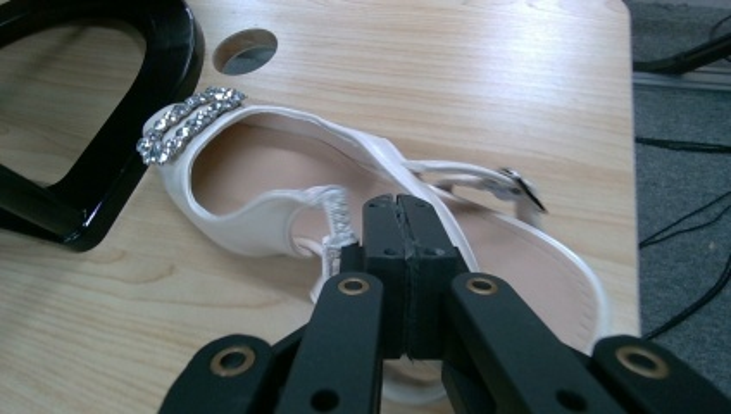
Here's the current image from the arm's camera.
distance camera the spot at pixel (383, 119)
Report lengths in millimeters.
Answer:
223
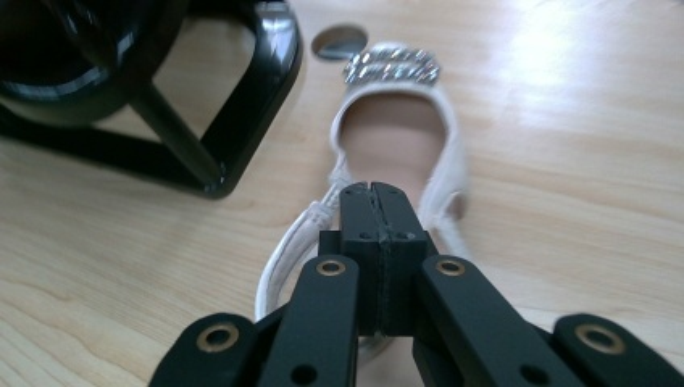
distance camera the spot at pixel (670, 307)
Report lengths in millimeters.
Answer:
161
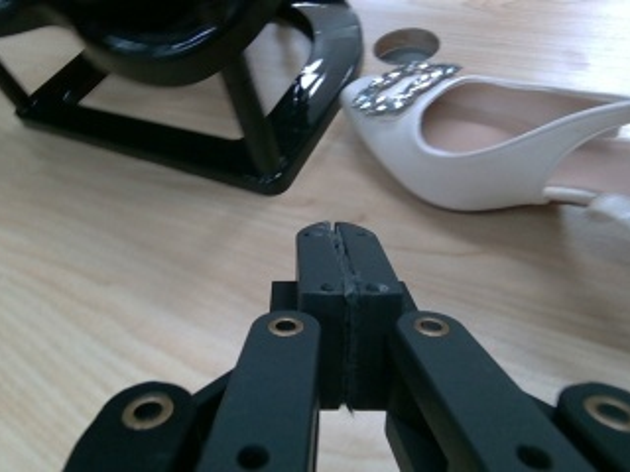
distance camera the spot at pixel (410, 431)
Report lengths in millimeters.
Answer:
71
